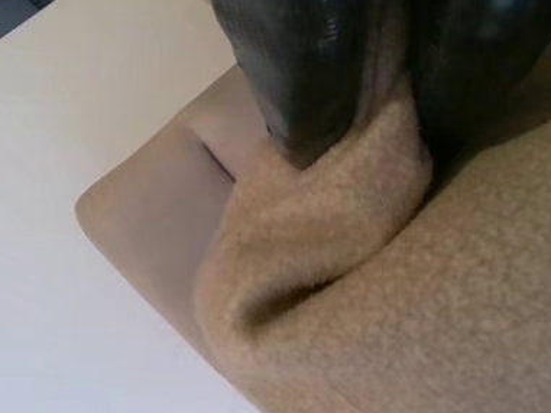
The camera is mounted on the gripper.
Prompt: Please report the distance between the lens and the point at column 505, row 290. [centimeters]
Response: 6.2 centimeters

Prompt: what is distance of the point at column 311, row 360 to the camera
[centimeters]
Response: 7.8 centimeters

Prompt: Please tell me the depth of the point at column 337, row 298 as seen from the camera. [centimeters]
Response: 7.7 centimeters

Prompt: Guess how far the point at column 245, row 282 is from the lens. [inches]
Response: 3.4 inches

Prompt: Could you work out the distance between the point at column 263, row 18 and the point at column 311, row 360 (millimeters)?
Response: 44 millimeters

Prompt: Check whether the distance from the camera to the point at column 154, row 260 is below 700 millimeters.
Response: Nope

